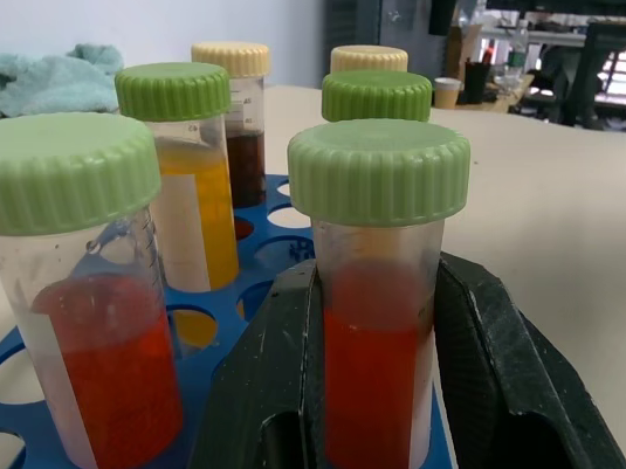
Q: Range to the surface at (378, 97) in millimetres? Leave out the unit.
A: 126
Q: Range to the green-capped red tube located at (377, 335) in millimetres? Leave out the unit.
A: 85
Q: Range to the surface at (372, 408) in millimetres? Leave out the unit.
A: 92
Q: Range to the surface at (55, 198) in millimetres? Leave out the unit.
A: 73
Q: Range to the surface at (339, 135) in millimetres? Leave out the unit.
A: 84
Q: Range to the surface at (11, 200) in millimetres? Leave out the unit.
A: 71
